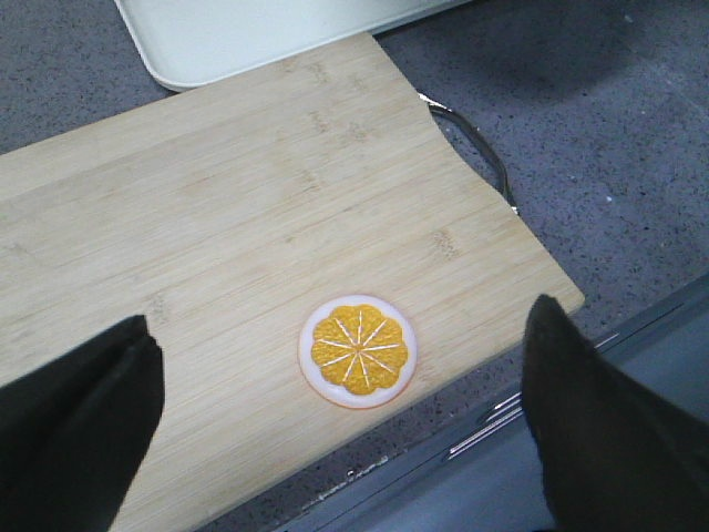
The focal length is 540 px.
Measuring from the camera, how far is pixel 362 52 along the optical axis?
1.243 ft

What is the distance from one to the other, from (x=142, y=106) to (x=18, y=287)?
13.3 centimetres

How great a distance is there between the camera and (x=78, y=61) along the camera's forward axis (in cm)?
38.9

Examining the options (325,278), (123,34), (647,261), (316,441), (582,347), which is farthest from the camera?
(123,34)

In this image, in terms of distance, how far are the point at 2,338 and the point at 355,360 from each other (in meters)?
0.17

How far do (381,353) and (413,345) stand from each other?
0.02 m

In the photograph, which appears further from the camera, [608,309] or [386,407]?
[608,309]

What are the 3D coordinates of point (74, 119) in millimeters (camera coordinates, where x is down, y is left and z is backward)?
(-81, 185, -362)

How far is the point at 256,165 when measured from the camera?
1.072ft

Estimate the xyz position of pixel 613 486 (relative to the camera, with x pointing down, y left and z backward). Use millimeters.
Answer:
(34, -36, -77)

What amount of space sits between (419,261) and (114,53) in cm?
27.2

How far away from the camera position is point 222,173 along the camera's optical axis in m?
0.32

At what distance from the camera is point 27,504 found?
0.07m

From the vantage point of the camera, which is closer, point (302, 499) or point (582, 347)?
point (582, 347)

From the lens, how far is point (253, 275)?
0.948 feet

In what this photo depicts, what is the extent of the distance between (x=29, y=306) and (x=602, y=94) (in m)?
0.38

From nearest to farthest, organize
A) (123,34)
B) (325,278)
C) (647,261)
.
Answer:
1. (325,278)
2. (647,261)
3. (123,34)

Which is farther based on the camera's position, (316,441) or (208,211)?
(208,211)

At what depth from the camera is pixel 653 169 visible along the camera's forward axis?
35.1 cm

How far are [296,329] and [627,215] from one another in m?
0.21

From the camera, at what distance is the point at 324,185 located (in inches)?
12.62

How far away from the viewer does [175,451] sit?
244 mm

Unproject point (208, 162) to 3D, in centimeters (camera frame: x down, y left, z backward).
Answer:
(-4.7, 8.8, -32.7)
